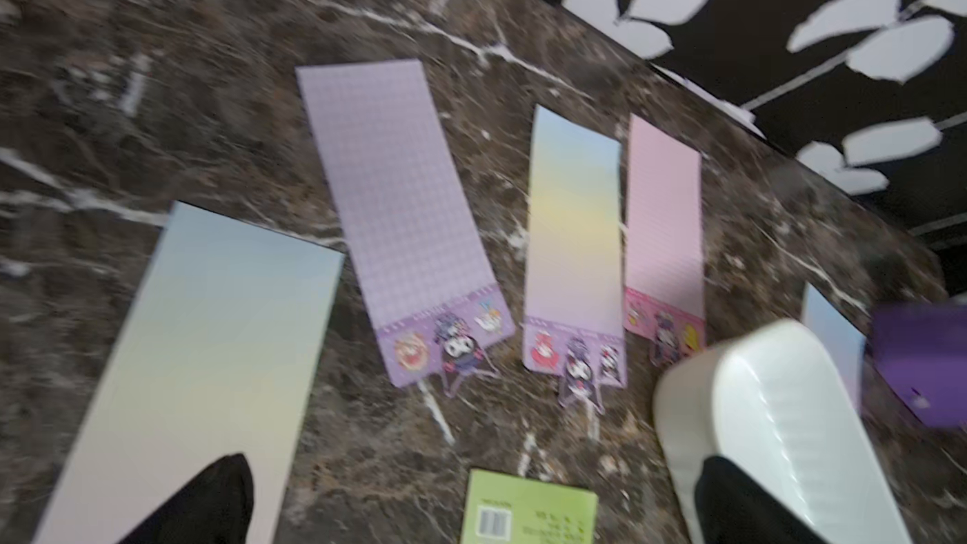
* **the purple-ended sheet at (438, 311) along-axis offset from fingertips:** 185 millimeters
* **lateral correction for the purple-ended sheet at (438, 311):** left 15 millimeters
